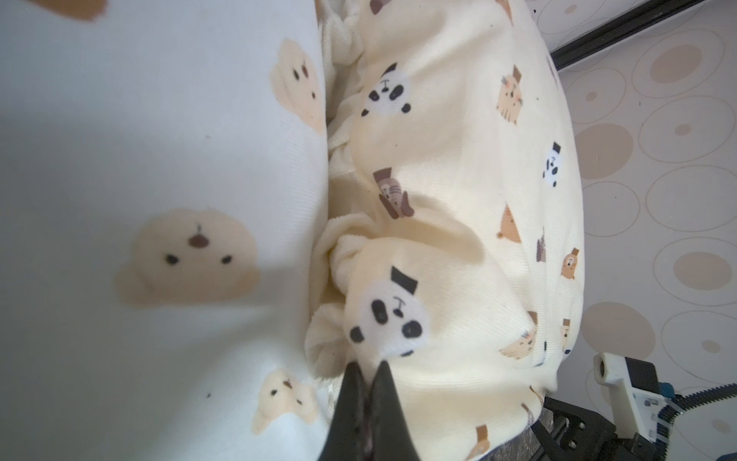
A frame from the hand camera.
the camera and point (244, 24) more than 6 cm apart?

Yes

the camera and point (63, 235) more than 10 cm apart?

No

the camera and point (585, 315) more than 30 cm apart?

Yes

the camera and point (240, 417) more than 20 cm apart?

No

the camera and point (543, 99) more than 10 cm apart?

Yes

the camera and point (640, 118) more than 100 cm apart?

No

